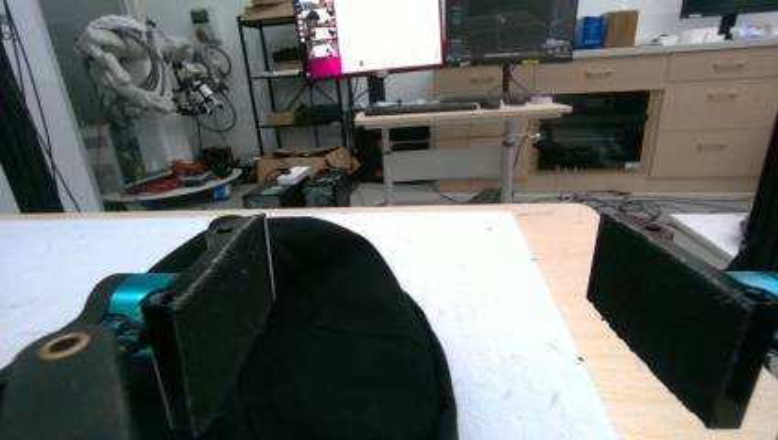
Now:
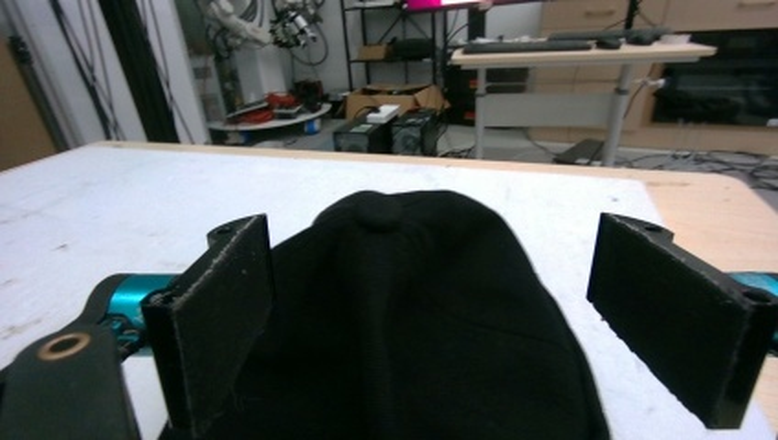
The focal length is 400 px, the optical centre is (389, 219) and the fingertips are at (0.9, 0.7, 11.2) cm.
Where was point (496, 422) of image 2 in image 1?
[354, 412]
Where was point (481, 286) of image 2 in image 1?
[343, 297]
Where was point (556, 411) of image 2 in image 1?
[409, 395]
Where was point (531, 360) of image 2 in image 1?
[387, 354]
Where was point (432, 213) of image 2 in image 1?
[288, 233]
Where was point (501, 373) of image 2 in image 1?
[360, 369]
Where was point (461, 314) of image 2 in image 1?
[324, 323]
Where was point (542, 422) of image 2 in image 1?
[395, 406]
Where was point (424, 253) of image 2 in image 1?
[284, 269]
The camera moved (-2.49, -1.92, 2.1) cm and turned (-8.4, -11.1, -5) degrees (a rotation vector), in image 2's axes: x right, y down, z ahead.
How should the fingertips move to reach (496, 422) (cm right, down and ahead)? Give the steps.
In image 1: (354, 412)
Lens distortion: small
Corrected for the turn = (354, 412) rotated by (8.4, 11.1, 5) degrees = (418, 343)
Parallax in y = 343 - 422 = -79 px
Pixels from centre = 343 - 219 = 124 px
Depth = (focal length * move down - pixels from centre * move ahead) / parallax = (400 * (-1.92) - 124 * 2.1) / (-79) = (-768 - 260.4) / (-79) = -1028.4 / (-79) = 13.0 cm
Right of the camera = (x - centre x) * depth / focal length = (496 - 389) * 13.0 / 400 = 3.5 cm
Down from the camera = (y - centre y) * depth / focal length = (422 - 219) * 13.0 / 400 = 6.6 cm
Offset = (right, down, depth) - fingertips = (3.5, 6.6, 13.0) - (0.9, 0.7, 11.2) = (2.6, 5.9, 1.8) cm
If I closed now, would that point be between the fingertips? no
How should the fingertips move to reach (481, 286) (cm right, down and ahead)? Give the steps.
In image 1: (343, 297)
Lens distortion: small
Corrected for the turn = (343, 297) rotated by (8.4, 11.1, 5) degrees = (417, 236)
Parallax in x = 417 - 481 = -64 px
Pixels from centre = 417 - 389 = 28 px
Depth = (focal length * move right - pixels from centre * move ahead) / parallax = (400 * (-2.49) - 28 * 2.1) / (-64) = (-996 - 58.8) / (-64) = -1054.8 / (-64) = 16.5 cm
Right of the camera = (x - centre x) * depth / focal length = (481 - 389) * 16.5 / 400 = 3.8 cm
Down from the camera = (y - centre y) * depth / focal length = (286 - 219) * 16.5 / 400 = 2.8 cm
Offset = (right, down, depth) - fingertips = (3.8, 2.8, 16.5) - (0.9, 0.7, 11.2) = (2.9, 2.1, 5.3) cm
If I closed now, would that point be between the fingertips? no
